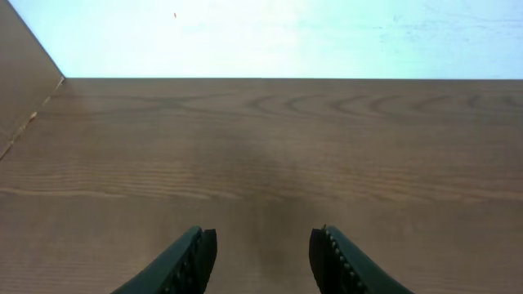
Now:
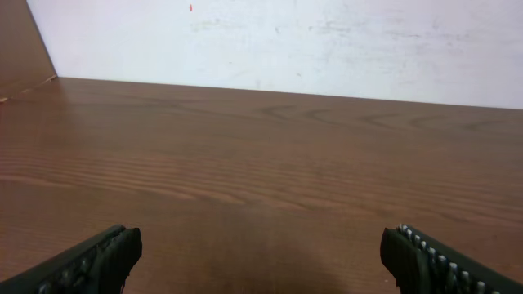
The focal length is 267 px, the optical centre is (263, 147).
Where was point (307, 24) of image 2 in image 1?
[282, 24]
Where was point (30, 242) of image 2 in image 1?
[116, 240]
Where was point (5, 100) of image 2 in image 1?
[35, 114]
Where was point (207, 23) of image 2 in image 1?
[191, 27]
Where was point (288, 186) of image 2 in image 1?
[271, 181]
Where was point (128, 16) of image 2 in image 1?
[118, 26]
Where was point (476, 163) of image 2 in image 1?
[411, 145]
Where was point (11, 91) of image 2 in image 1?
[37, 104]
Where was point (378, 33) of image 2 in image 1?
[346, 27]
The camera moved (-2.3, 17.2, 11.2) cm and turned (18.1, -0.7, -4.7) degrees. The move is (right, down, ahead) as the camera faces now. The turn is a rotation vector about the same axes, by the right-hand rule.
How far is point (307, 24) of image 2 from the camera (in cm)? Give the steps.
Match in image 1: (282, 24)
Lens distortion: small
With the camera's turn undone = (282, 24) rotated by (-18.1, 0.7, 4.7) degrees = (289, 118)
Shift in y = 118 - 24 = 94 px
Pixels from centre = 118 - 147 = -29 px
Depth = (focal length * move down - pixels from centre * move ahead) / shift = (267 * 17.2 - (-29) * 11.2) / 94 = (4592.4 - (-324.8)) / 94 = 4917.2 / 94 = 52.3 cm
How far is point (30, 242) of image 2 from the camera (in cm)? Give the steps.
Match in image 1: (116, 240)
Lens distortion: small
With the camera's turn undone = (116, 240) rotated by (-18.1, 0.7, 4.7) degrees = (83, 333)
Shift in y = 333 - 242 = 91 px
Pixels from centre = 333 - 147 = 186 px
Depth = (focal length * move down - pixels from centre * move ahead) / shift = (267 * 17.2 - 186 * 11.2) / 91 = (4592.4 - 2083.2) / 91 = 2509.2 / 91 = 27.6 cm
